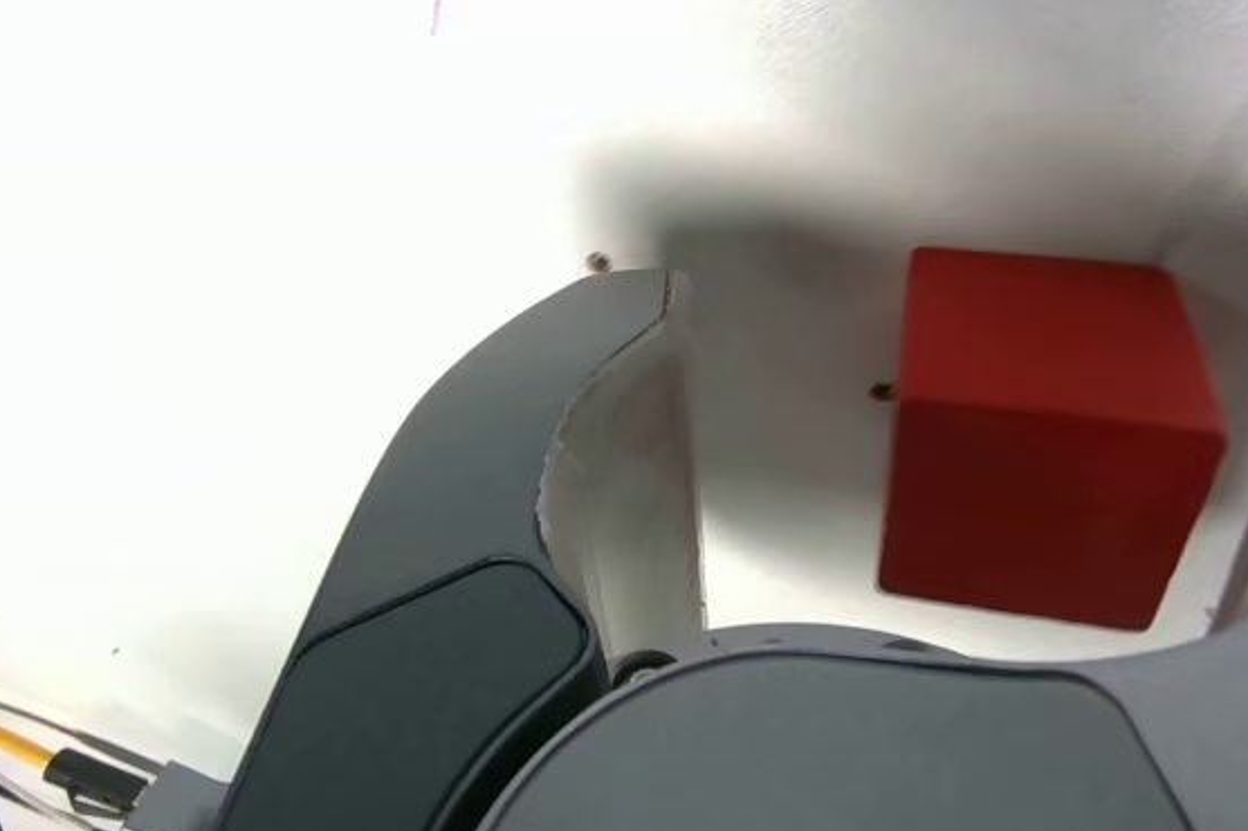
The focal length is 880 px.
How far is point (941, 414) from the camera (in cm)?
11.4
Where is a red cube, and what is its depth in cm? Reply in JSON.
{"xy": [1060, 436], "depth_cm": 11.1}
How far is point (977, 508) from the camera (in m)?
0.120
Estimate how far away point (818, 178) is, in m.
0.141
